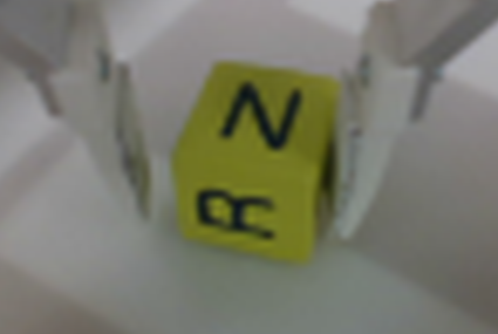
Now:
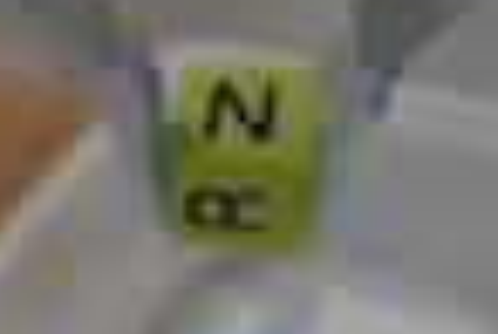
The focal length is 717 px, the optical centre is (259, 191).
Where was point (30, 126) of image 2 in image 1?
out of view
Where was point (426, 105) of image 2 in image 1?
out of view
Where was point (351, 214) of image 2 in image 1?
out of view
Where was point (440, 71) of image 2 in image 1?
out of view
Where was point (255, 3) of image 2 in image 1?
out of view
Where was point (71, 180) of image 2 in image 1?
out of view
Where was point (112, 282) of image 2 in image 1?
out of view
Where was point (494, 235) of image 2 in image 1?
out of view
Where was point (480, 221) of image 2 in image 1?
out of view
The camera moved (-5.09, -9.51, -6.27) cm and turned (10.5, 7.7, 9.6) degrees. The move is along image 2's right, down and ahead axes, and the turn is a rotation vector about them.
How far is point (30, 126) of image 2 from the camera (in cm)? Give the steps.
Same point in image 1: out of view, so can't triangulate
Estimated depth ~ 44.4 cm
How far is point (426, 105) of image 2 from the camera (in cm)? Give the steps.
Same point in image 1: out of view, so can't triangulate
Estimated depth ~ 29.9 cm
